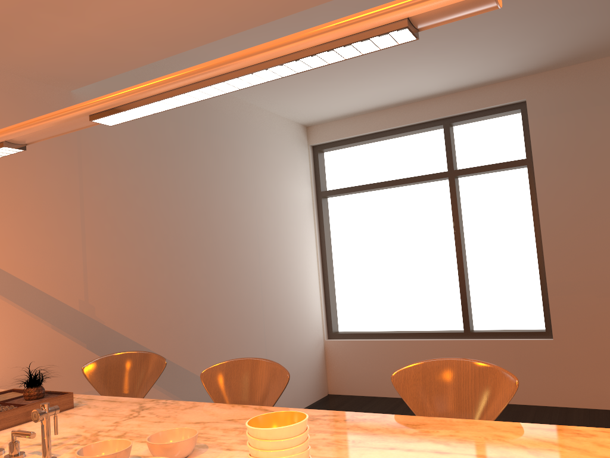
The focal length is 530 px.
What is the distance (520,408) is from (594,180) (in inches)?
83.0

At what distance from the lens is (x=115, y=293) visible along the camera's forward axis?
3.40 m

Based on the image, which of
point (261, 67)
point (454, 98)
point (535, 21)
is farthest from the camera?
point (454, 98)

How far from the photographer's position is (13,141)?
1603mm

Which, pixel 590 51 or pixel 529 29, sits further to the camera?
pixel 590 51

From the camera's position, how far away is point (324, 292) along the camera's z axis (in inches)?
235

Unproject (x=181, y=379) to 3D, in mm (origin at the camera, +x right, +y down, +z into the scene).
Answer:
(-897, 1092, 3834)

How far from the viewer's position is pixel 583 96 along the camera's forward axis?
4635mm

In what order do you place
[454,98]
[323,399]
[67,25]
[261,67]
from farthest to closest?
[323,399] > [454,98] > [67,25] > [261,67]

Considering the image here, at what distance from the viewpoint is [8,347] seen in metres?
2.75

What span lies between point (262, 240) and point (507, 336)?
2.48 metres

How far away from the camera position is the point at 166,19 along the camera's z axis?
2.46 meters

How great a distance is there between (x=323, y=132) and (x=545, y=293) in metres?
2.82

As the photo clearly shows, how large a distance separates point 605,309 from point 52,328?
4.28 m

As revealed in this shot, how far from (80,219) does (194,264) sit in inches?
41.9

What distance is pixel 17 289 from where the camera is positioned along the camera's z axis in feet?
9.27

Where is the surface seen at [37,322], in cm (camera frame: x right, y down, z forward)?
(-147, 52, 290)

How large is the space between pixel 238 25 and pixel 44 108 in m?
1.33

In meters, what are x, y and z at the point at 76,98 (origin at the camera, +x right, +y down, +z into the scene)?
(-1.42, -0.81, 3.29)

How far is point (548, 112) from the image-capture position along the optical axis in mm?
4778

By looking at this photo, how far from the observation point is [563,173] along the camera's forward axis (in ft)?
15.4

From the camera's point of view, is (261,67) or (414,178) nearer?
(261,67)

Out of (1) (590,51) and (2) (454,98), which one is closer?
(1) (590,51)
